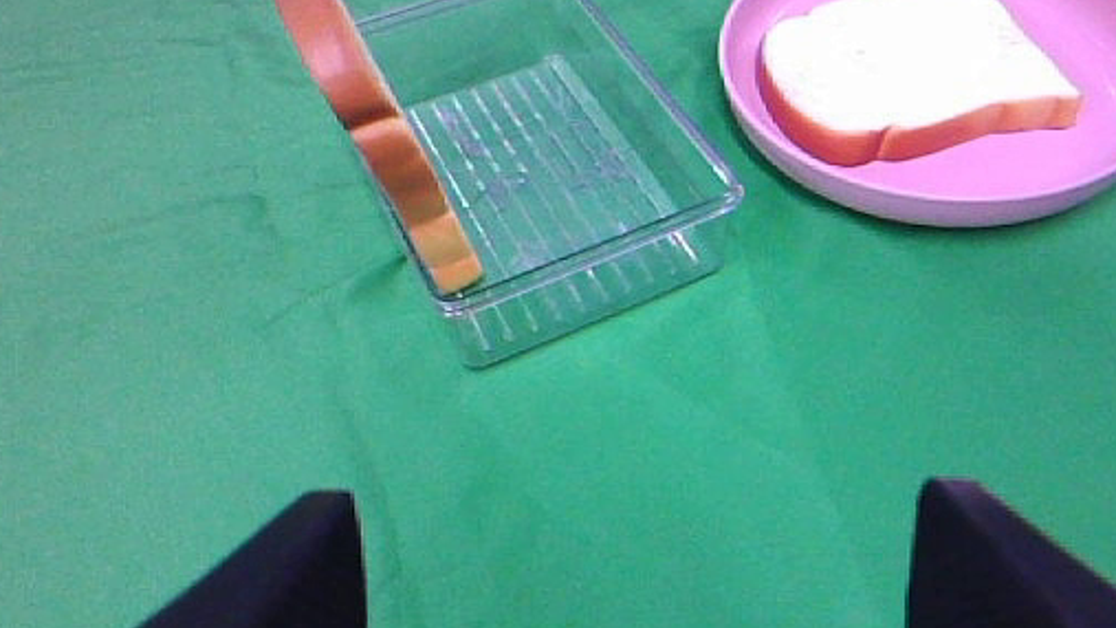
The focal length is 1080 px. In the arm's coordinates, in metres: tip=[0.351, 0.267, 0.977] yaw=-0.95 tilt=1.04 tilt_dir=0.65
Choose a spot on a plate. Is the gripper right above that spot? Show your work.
Plate: at (1000, 179)
Going straight down, the gripper lands: below the image
Error right in the image: about 0.161 m
Error up in the image: about 0.293 m
Image right, in the arm's axes = (cos(yaw), sin(yaw)) = (cos(-0.95), sin(-0.95)) = (0.582, -0.813)
Image up, in the arm's axes = (-sin(yaw), cos(yaw)) = (0.813, 0.582)
Move = error right * image right + error up * image up = 0.161 * (0.582, -0.813) + 0.293 * (0.813, 0.582) = (0.332, 0.040) m
New position = tip + move = (0.351, 0.267) + (0.332, 0.040) = (0.683, 0.307) m
Length of the move = sqrt(0.332^2 + 0.040^2) = 0.334 m
Lined up (within 0.02 m)? 0.334 >= 0.02, so no
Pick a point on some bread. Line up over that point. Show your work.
Bread: at (903, 71)
Going straight down, the gripper lands: below the image
Error right in the image: about 0.124 m
Error up in the image: about 0.348 m
Image right, in the arm's axes = (cos(yaw), sin(yaw)) = (cos(-0.95), sin(-0.95)) = (0.582, -0.813)
Image up, in the arm's axes = (-sin(yaw), cos(yaw)) = (0.813, 0.582)
Move = error right * image right + error up * image up = 0.124 * (0.582, -0.813) + 0.348 * (0.813, 0.582) = (0.355, 0.102) m
New position = tip + move = (0.351, 0.267) + (0.355, 0.102) = (0.706, 0.369) m
Length of the move = sqrt(0.355^2 + 0.102^2) = 0.369 m
Already lined up (within 0.02 m)? 0.369 >= 0.02, so no
